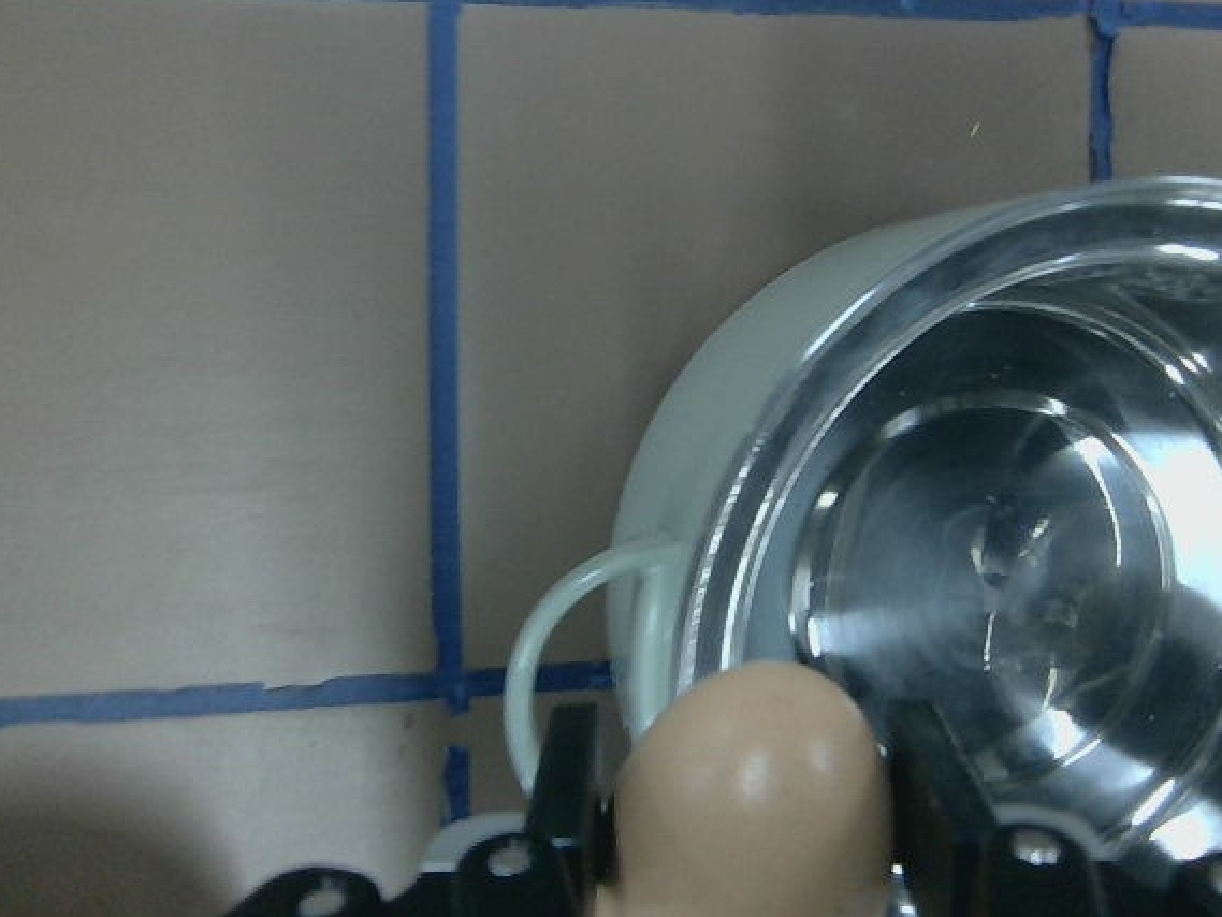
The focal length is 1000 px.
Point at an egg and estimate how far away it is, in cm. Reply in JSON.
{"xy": [754, 791], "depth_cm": 13.2}
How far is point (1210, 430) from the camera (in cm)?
32.7
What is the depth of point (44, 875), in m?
0.330
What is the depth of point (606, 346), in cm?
35.1
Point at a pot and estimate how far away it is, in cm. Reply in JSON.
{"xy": [1004, 467], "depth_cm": 33.5}
